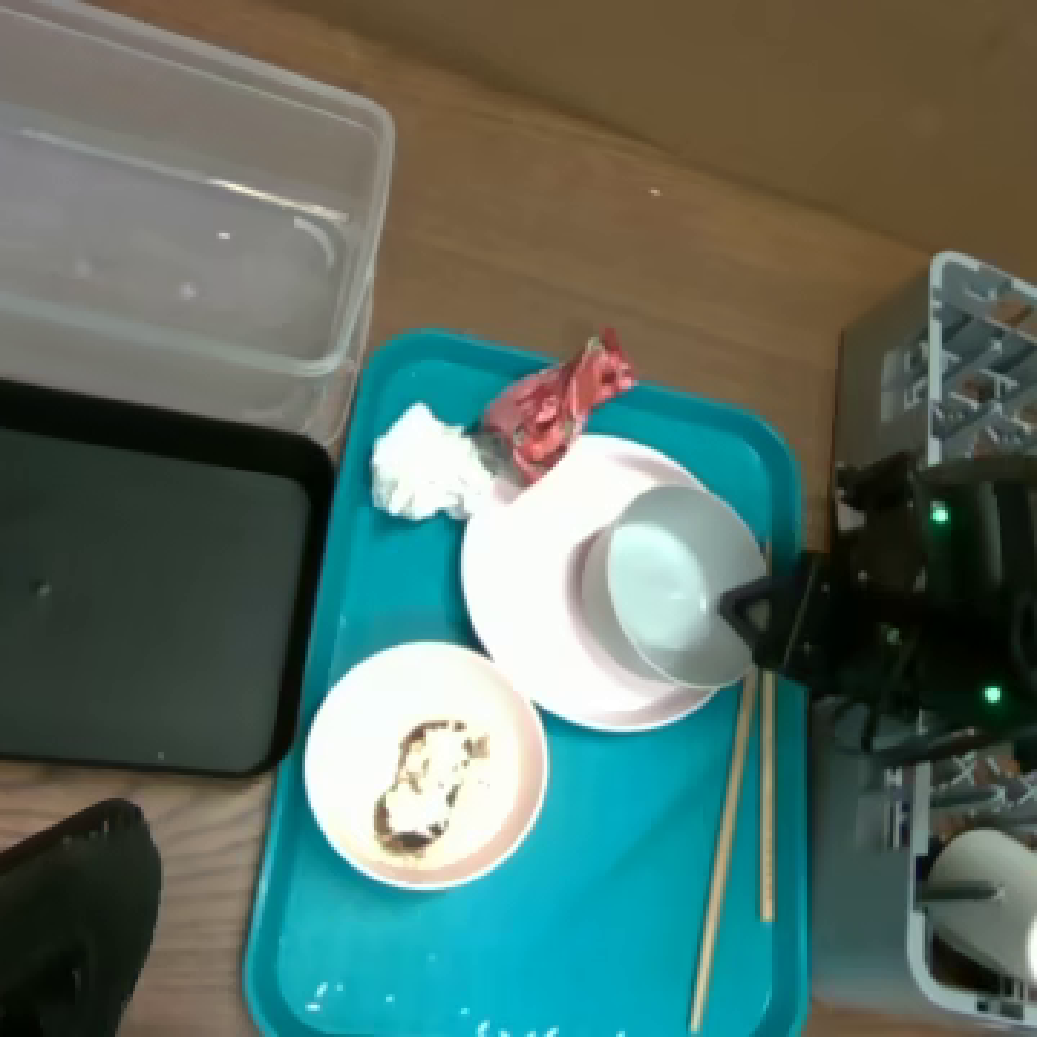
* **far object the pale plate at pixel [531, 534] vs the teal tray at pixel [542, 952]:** The pale plate.
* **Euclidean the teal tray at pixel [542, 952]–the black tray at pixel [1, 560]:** 34.3 cm.
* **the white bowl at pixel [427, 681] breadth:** 12.2 cm.
